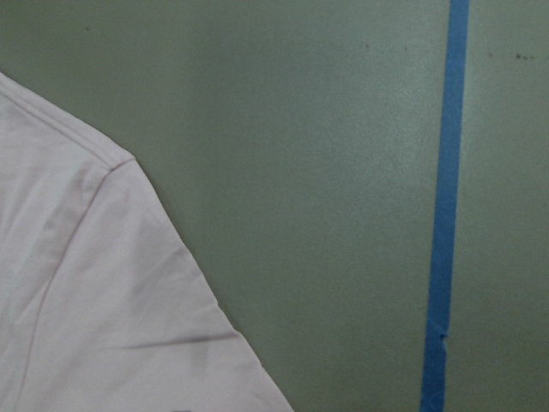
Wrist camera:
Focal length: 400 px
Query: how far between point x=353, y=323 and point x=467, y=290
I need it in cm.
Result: 5.5 centimetres.
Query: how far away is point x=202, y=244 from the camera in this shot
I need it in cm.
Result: 20.2 centimetres.
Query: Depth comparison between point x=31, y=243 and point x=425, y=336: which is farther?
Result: Point x=31, y=243.
